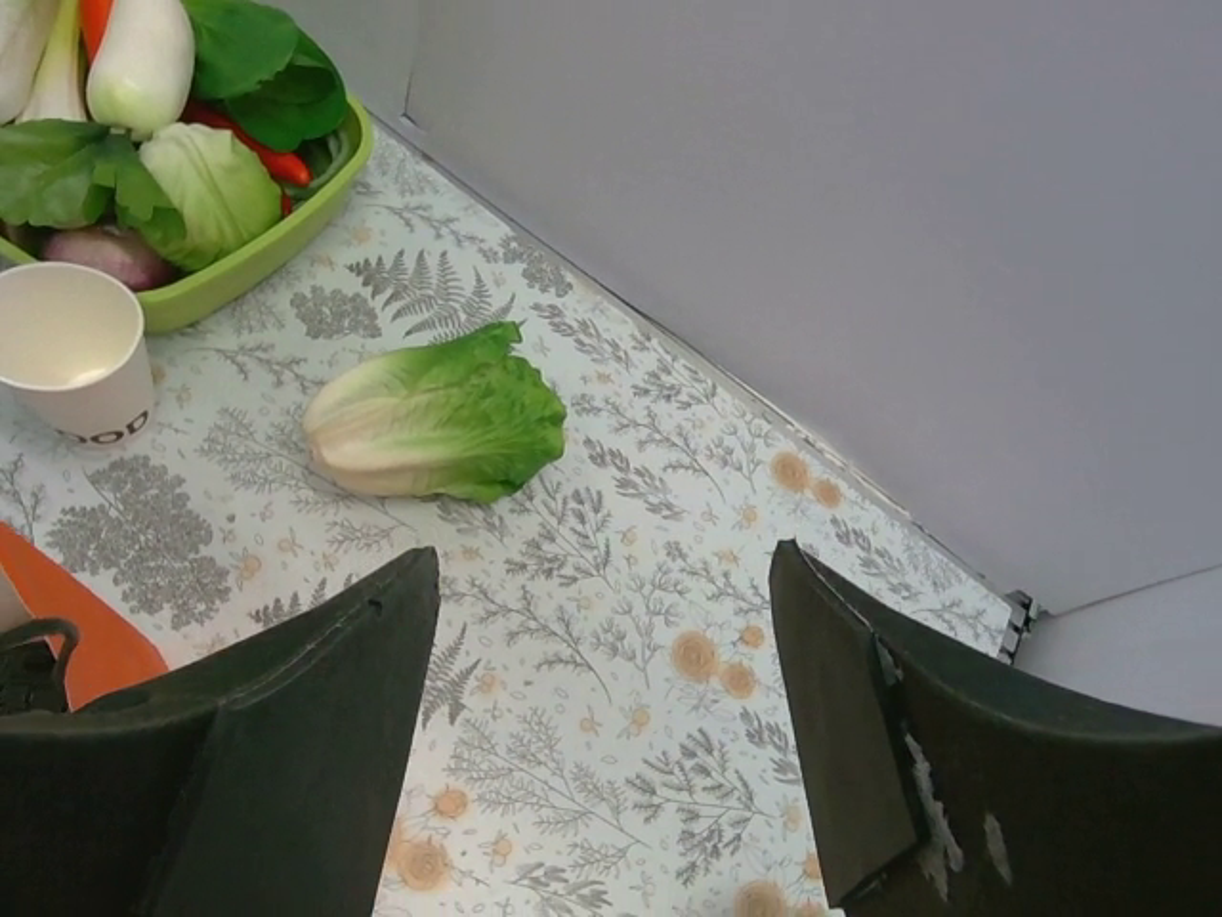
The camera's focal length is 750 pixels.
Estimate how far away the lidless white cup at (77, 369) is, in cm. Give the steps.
Real span ≈ 11.4 cm
Edge pixels: (77, 266), (77, 442)
Span in the image = 442 − 266 = 176 px
Distance = focal length × real span / span in the image = 750 × 11.4 / 176 = 48.6 cm
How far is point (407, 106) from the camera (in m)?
0.707
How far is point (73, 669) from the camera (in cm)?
34.2
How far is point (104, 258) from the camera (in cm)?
50.0
